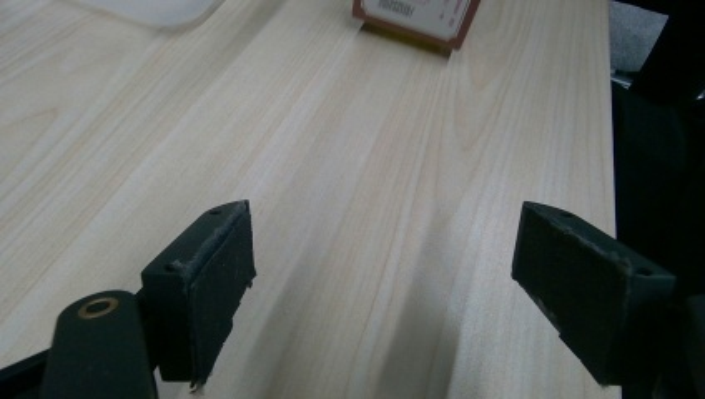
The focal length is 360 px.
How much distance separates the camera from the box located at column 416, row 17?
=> Depth: 7.1 in.
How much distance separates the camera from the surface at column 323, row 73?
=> Depth: 6.9 in.
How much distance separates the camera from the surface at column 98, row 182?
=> Depth: 5.3 in.
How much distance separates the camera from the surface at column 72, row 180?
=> Depth: 5.3 in.
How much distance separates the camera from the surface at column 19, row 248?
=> Depth: 4.8 in.
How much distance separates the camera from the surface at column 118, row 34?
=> Depth: 6.9 in.
